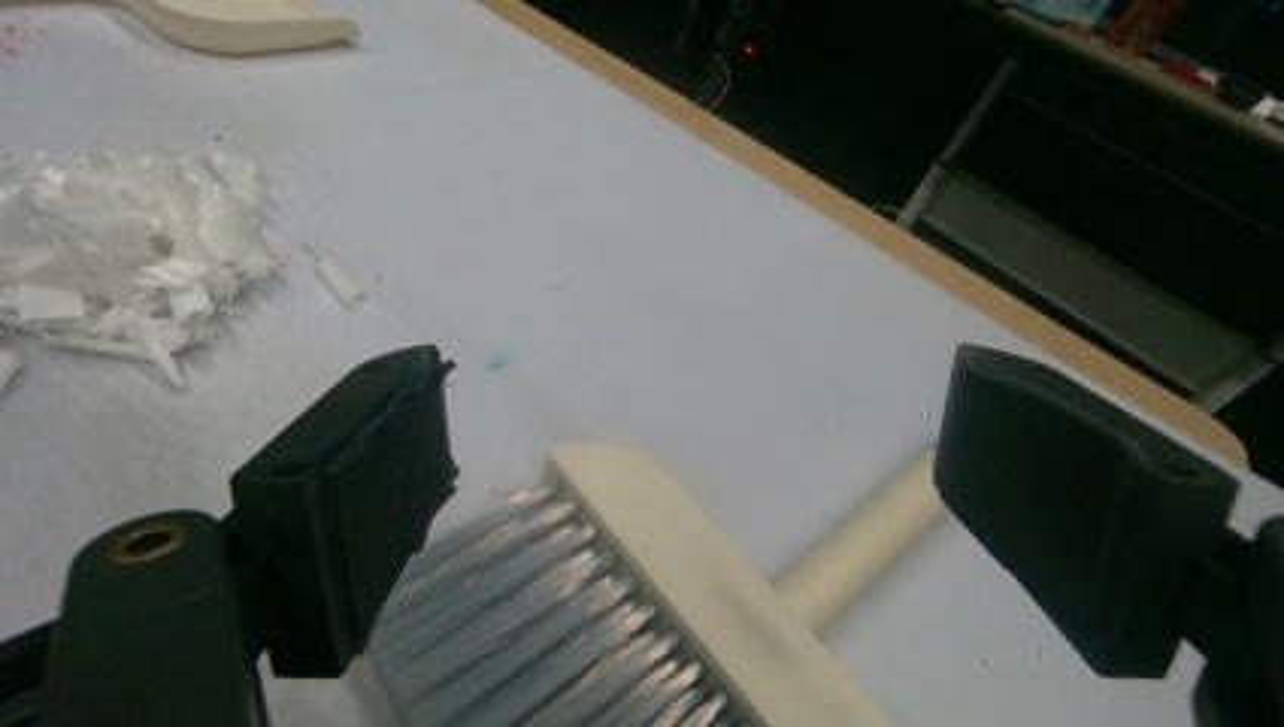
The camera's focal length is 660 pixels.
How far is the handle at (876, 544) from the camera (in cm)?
23.1
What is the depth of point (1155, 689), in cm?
24.3
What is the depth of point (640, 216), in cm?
36.4
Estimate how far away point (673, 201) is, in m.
0.386
